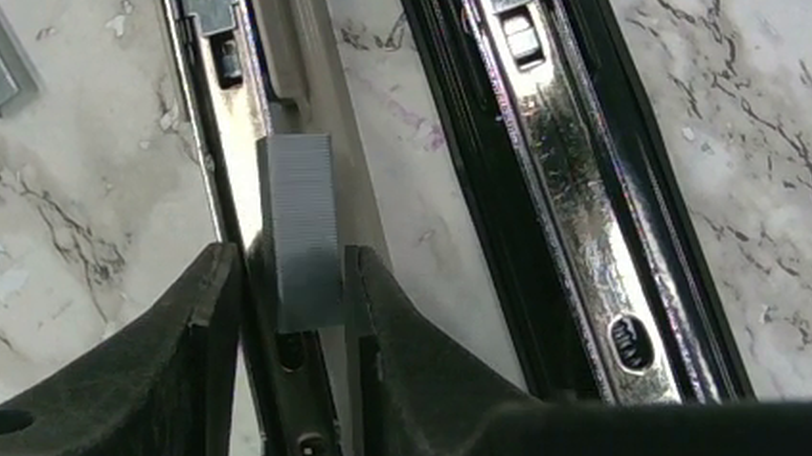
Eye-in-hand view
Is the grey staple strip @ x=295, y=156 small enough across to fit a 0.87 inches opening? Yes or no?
Yes.
